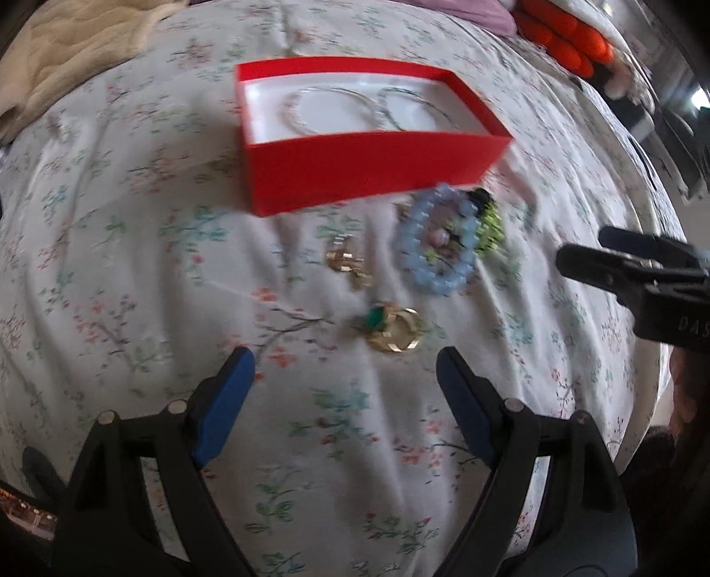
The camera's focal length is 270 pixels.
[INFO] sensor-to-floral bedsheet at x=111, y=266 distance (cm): 13
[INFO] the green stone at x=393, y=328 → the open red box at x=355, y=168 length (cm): 9
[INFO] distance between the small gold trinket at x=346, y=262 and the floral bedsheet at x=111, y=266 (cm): 16
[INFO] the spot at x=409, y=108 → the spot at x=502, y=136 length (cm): 7
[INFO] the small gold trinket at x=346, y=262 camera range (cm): 16
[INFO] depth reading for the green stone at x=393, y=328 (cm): 15
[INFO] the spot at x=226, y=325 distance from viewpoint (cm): 13
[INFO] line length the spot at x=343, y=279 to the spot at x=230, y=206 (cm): 8
